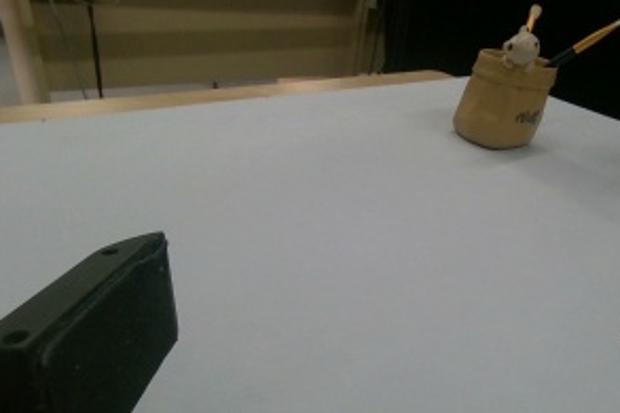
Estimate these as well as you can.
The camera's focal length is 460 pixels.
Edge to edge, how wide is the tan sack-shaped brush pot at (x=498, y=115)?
7.5cm

